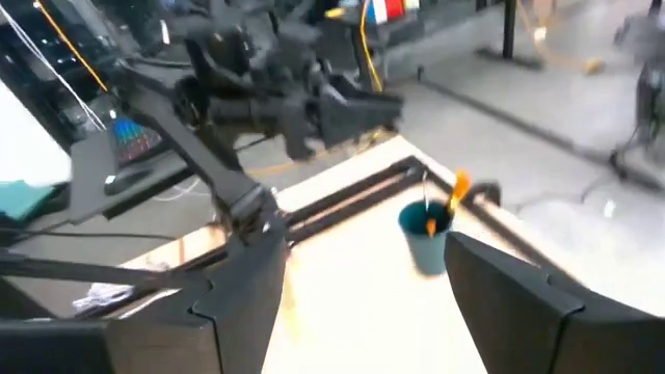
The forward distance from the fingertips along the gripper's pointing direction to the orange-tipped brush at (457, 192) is 32.7 centimetres.
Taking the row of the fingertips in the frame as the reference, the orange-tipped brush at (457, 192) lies above it.
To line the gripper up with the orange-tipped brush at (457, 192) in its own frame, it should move 14.9 centimetres to the right and 11.2 centimetres down.
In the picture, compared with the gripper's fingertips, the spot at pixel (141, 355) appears lower.
